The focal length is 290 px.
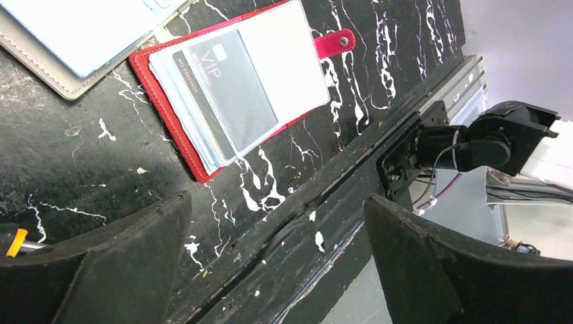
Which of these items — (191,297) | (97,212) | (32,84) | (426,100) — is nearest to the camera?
(32,84)

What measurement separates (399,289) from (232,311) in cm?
20.0

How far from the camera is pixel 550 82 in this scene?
1.695ft

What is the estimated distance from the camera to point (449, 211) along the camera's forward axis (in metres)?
0.533

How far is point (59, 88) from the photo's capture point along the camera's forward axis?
162mm

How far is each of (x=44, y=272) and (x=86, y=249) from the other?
18 millimetres

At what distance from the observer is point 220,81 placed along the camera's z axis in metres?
0.222

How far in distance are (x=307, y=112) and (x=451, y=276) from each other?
0.240m

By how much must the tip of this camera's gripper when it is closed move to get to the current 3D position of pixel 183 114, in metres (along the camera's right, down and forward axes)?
(-0.068, -0.054, 0.061)

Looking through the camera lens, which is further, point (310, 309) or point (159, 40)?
point (310, 309)

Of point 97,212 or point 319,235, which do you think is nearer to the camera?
point 97,212

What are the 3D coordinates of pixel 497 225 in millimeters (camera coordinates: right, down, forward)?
(535, 151, 713)

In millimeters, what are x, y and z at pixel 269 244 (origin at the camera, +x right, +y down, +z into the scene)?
(-11, 79, 288)

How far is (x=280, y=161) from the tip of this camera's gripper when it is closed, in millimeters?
137

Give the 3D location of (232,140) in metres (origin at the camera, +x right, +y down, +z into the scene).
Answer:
(-0.038, -0.019, 0.229)

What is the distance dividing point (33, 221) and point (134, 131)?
7.9 cm

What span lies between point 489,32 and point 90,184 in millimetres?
670

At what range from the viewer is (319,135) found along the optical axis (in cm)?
31.6

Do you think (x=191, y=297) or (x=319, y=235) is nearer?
(x=191, y=297)

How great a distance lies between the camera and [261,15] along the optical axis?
244 millimetres

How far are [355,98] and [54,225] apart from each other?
1.013 feet

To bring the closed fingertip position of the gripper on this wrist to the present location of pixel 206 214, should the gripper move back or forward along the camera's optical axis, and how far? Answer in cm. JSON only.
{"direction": "forward", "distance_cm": 9.1}

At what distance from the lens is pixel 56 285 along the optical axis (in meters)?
0.061

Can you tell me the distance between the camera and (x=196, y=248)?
0.237 meters

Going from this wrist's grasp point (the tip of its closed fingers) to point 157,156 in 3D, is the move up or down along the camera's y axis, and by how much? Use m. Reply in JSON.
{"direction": "up", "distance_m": 0.023}

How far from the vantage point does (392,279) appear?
0.373 ft

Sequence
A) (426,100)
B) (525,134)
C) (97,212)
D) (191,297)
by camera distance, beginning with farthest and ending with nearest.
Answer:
1. (426,100)
2. (525,134)
3. (191,297)
4. (97,212)
